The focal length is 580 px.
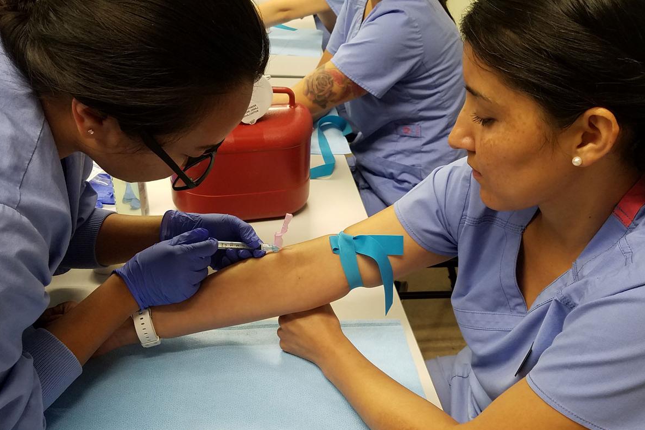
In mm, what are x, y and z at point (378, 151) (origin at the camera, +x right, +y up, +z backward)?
(170, 191, -1769)

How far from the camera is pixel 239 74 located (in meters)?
0.80

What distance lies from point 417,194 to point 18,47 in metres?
0.69

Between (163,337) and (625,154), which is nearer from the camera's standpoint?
(625,154)

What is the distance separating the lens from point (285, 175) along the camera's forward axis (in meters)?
1.30

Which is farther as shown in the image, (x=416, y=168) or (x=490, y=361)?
(x=416, y=168)

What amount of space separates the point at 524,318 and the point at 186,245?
57 centimetres

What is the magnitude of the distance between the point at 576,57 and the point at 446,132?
101 cm

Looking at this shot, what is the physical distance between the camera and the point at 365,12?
1.89 m

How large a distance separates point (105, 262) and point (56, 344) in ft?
0.98

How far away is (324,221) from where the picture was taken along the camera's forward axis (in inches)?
53.6

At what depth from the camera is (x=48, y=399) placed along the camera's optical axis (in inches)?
32.8

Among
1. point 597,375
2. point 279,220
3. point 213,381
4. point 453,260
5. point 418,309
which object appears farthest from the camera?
point 418,309

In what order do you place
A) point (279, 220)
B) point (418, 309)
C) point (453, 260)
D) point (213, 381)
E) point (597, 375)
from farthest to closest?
point (418, 309), point (453, 260), point (279, 220), point (213, 381), point (597, 375)

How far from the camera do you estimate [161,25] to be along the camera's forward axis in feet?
2.30

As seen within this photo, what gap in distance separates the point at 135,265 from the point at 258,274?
0.22 metres

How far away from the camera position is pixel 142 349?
1.00 metres

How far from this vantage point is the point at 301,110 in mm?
1312

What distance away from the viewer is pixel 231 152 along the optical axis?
1238mm

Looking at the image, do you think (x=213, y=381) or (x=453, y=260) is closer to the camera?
(x=213, y=381)

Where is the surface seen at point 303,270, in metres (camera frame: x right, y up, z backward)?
(-0.03, -0.10, -1.08)

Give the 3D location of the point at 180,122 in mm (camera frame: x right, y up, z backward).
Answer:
(-193, 126, -789)

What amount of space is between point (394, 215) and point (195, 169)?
42 centimetres
